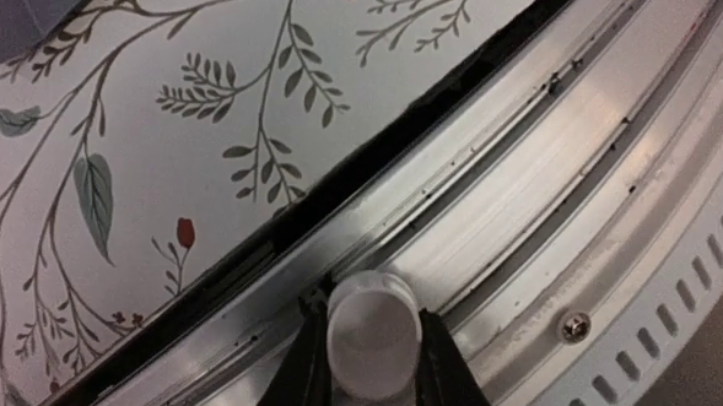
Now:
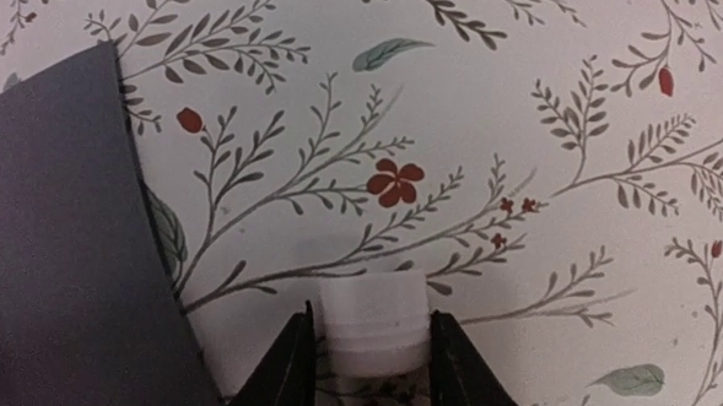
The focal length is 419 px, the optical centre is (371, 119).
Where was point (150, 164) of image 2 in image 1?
out of view
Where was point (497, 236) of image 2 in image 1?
out of view
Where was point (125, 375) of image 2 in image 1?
out of view
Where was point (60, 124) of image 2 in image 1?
out of view
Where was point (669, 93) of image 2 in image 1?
out of view
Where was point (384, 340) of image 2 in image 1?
out of view
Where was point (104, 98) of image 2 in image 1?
out of view
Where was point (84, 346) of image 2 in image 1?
out of view
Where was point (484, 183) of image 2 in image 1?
out of view
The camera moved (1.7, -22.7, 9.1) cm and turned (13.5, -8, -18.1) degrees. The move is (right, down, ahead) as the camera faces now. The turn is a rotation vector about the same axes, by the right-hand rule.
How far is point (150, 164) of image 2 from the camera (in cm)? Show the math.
Same point in image 1: out of view, so can't triangulate
Depth by eye ≈ 11.1 cm
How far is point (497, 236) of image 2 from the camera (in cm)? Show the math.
Same point in image 1: out of view, so can't triangulate
Depth by eye ≈ 10.5 cm
